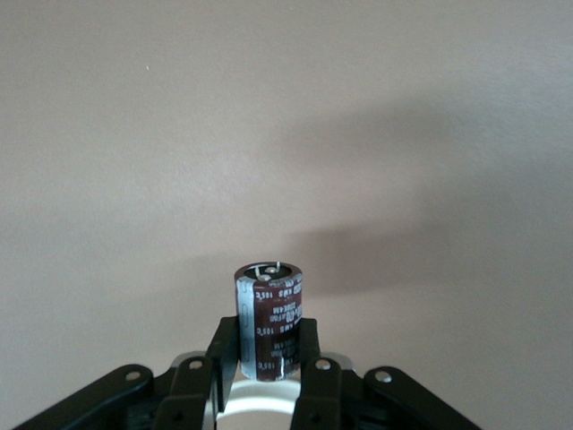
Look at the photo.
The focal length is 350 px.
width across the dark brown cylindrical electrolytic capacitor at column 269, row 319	26 millimeters.
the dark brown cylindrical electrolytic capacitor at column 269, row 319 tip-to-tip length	50 millimeters.
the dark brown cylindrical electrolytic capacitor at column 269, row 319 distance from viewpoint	141 millimeters.
